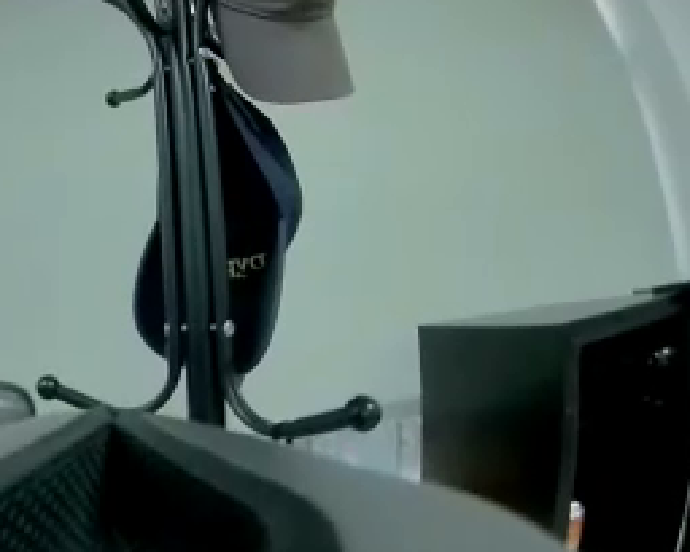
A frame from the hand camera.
- From the camera, how far is the spot at pixel (386, 141)? In cm, please.
- Roughly 121.4 centimetres
- So how much further back is the spot at pixel (343, 106) than the spot at pixel (276, 184), then? In cm, please.
- Roughly 82.5 centimetres
- Straight-line distance, the spot at pixel (386, 141) to the spot at pixel (343, 106)? In cm, please.
- Roughly 15.7 centimetres
- how far away is the spot at pixel (103, 203) from the camera in this shot
In cm, please.
- Roughly 91.1 centimetres
- Estimate the real-world distance between the spot at pixel (176, 87) and the spot at pixel (103, 203). In cm, please.
- Roughly 75.2 centimetres
